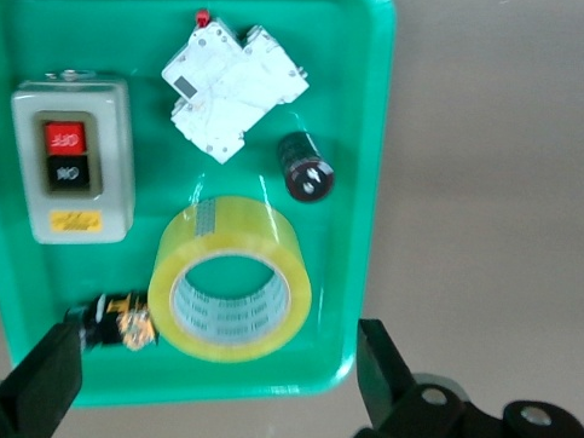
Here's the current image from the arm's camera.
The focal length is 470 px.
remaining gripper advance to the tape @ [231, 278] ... 8 inches
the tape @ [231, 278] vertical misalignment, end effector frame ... 2 inches down
